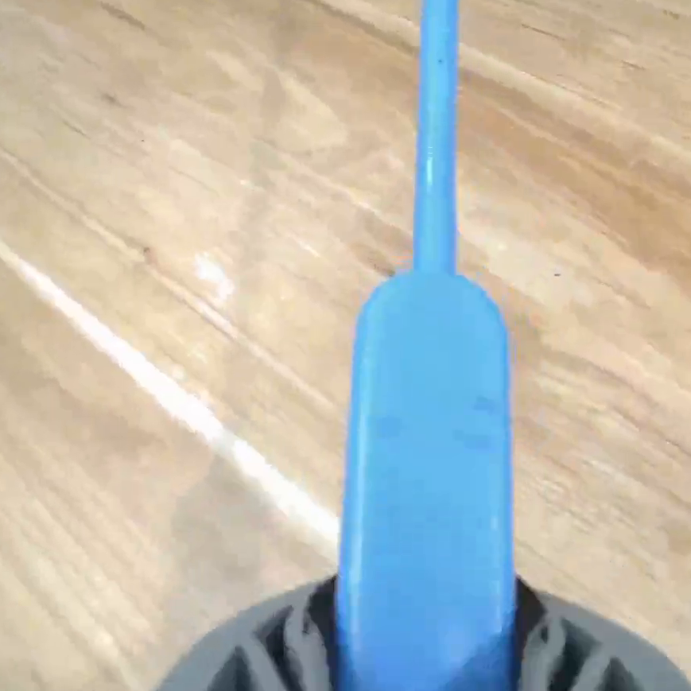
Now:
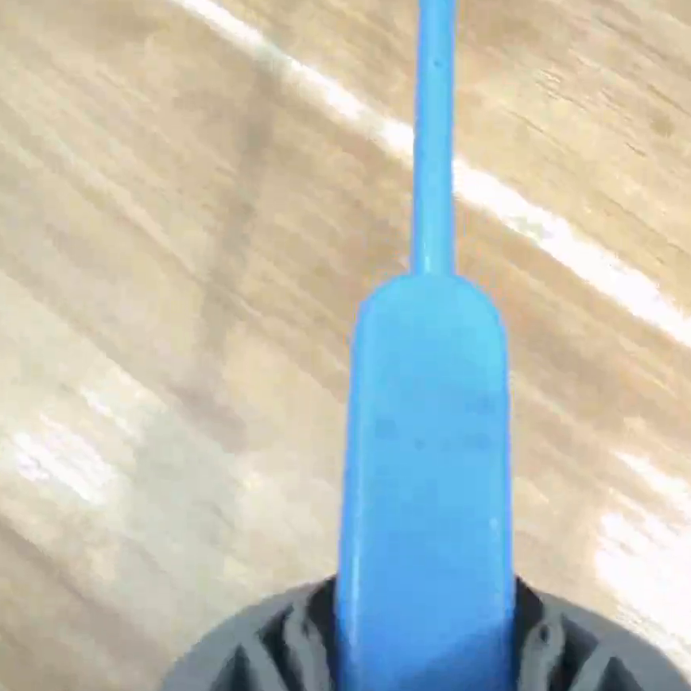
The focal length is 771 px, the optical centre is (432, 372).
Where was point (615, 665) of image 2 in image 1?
on the gripper
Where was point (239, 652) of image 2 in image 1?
on the gripper
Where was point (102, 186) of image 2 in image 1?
[92, 632]
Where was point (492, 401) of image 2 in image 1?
moved
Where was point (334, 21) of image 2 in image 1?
[330, 432]
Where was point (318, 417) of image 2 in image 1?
out of view
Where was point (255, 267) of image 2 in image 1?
out of view
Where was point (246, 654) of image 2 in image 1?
on the gripper
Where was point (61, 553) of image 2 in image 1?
out of view
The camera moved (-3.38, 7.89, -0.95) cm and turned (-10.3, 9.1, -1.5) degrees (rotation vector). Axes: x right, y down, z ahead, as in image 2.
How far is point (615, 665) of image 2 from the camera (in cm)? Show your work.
Match in image 1: it moves with the camera, so can't triangulate
Depth by eye: about 9.7 cm
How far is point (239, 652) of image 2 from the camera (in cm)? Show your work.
Match in image 1: it moves with the camera, so can't triangulate
Depth by eye: about 9.7 cm
